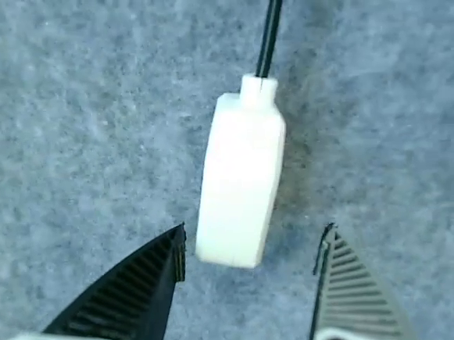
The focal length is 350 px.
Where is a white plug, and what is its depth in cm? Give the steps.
Location: (239, 180)
Opposite edges: (211, 127), (285, 137)
Size in the image = sqrt((285 - 211)^2 + (137 - 127)^2) = 75 px
Physical size: about 2.1 cm
Distance from the camera = focal length * physical size / size in the image = 350 * 2.1 / 75 = 9.8 cm
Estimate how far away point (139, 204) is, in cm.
13.7
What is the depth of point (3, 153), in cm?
13.4
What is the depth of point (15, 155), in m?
0.133
